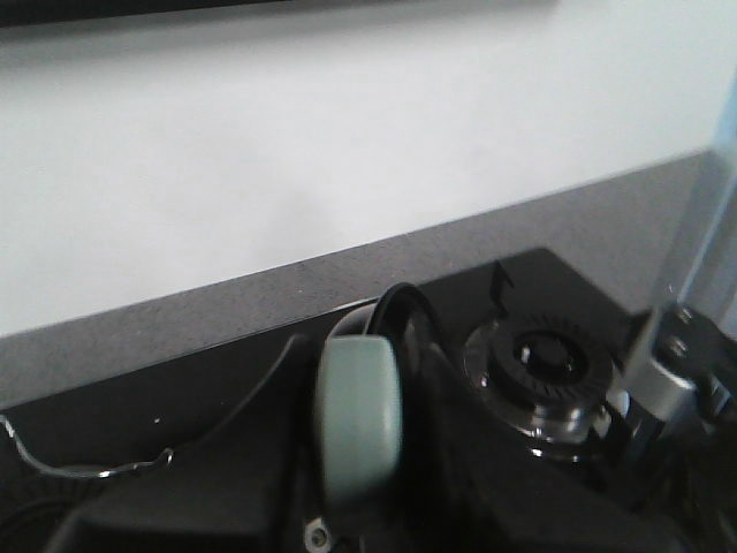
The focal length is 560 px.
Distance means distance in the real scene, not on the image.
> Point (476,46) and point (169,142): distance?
34.4cm.
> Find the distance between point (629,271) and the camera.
70.4cm.
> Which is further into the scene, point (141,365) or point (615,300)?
Point (615,300).
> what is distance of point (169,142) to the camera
52.8cm.
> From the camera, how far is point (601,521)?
6.3cm.
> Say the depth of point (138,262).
58.7cm.
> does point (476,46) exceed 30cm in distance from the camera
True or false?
True.
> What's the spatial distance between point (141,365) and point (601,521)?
54.3cm.
